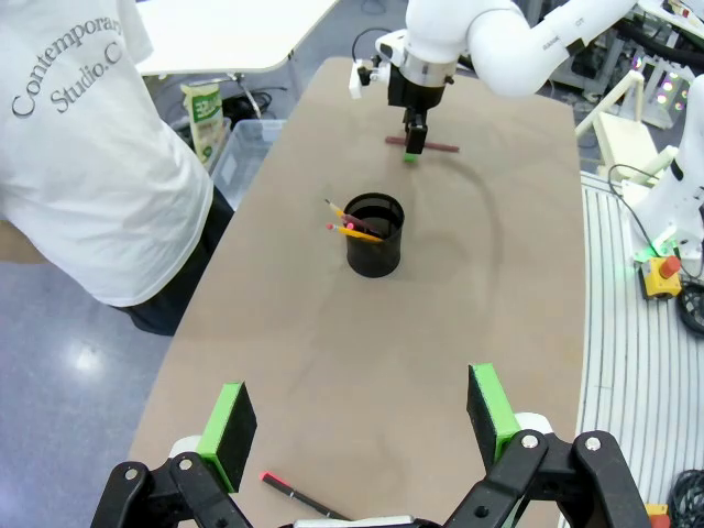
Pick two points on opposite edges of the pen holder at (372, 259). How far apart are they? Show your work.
Real size ≈ 12.4 cm
Edges: (374, 193), (374, 277)
Size in the image = 277 − 193 = 84 px
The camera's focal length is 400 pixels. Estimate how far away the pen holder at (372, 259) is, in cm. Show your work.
Distance = focal length × real size ÷ size in the image = 400 × 12.4 ÷ 84 = 59.0 cm
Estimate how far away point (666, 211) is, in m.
0.67
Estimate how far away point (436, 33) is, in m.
0.47
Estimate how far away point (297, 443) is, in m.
0.49
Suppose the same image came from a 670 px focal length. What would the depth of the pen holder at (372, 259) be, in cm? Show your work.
Distance = focal length × real size ÷ size in the image = 670 × 12.4 ÷ 84 = 98.9 cm
